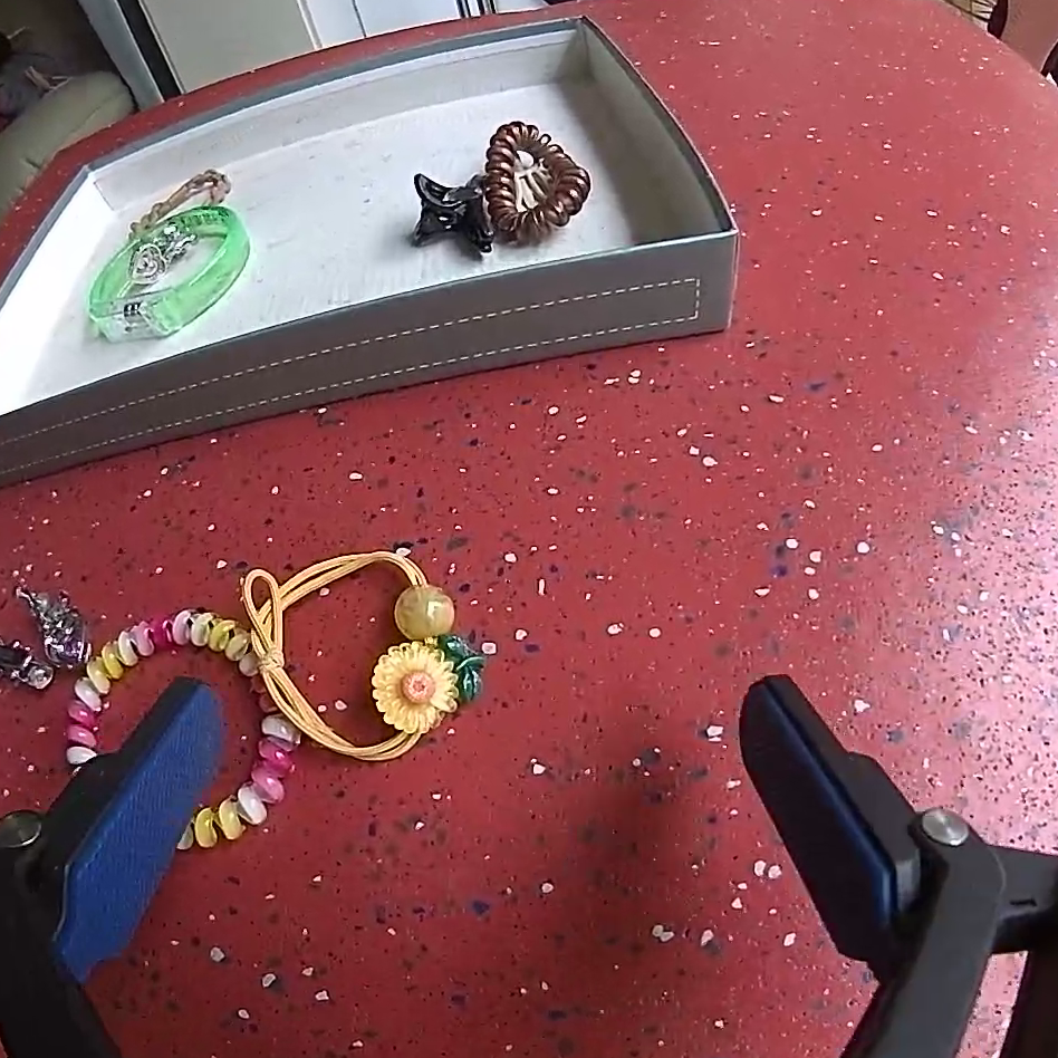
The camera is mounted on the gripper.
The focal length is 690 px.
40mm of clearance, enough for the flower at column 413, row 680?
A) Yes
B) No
A) Yes
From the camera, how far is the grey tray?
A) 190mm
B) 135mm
A) 190mm
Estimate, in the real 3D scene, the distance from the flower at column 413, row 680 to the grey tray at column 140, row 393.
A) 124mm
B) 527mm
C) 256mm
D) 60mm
A) 124mm
